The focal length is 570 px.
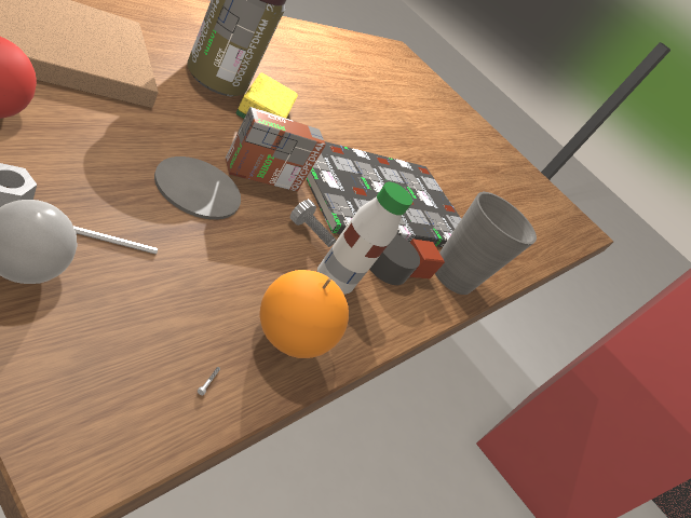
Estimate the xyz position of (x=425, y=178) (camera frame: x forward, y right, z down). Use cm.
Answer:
(81.7, 11.6, -11.6)

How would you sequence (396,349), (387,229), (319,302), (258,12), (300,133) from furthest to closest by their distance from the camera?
(258,12) → (300,133) → (396,349) → (387,229) → (319,302)

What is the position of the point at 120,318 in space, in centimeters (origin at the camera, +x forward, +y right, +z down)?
(40.9, -16.3, 4.3)

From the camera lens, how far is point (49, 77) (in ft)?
1.798

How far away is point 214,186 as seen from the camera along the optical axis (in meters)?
0.567

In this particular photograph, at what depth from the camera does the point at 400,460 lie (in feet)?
4.936

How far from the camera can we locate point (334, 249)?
21.34 inches

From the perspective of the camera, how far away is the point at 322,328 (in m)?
0.430

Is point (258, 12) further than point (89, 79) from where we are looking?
Yes

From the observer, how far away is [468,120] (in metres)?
1.153

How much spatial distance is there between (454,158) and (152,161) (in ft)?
1.852

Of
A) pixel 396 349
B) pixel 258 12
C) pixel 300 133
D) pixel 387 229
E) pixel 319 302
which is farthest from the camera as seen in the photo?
pixel 258 12

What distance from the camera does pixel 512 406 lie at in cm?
191.3

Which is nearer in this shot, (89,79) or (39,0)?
(89,79)

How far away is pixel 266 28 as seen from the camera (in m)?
0.661

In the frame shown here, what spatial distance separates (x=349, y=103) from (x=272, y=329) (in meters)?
0.559

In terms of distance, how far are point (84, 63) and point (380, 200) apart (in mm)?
333

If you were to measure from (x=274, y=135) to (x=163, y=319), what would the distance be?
238 millimetres

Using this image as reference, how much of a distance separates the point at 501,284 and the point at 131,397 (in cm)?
50.9

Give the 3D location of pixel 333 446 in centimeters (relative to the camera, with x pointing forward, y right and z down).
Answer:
(142.6, -3.1, 47.2)

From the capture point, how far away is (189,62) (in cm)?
69.9

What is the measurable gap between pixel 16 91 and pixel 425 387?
149.6 centimetres
